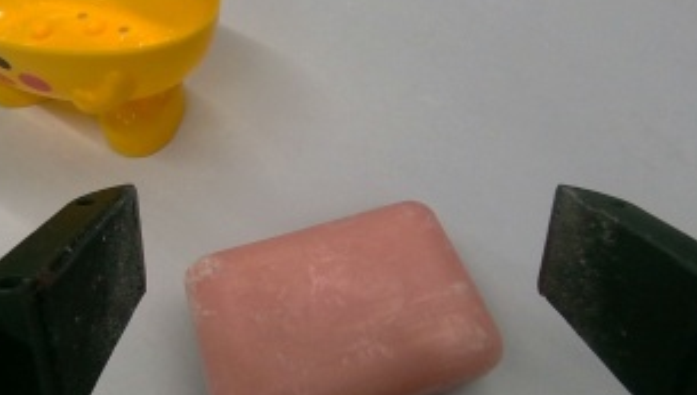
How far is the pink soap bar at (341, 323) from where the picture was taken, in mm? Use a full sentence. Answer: The distance between the lens and the pink soap bar at (341, 323) is 130 mm.
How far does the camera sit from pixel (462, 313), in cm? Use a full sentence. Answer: Pixel (462, 313) appears at a camera distance of 13.4 cm.
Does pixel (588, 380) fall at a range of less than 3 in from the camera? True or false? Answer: false
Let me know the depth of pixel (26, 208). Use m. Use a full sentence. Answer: Pixel (26, 208) sits 0.169 m from the camera.
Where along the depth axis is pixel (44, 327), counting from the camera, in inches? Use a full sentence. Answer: Pixel (44, 327) appears at a camera distance of 2.4 in.
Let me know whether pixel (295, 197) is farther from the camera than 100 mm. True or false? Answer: true
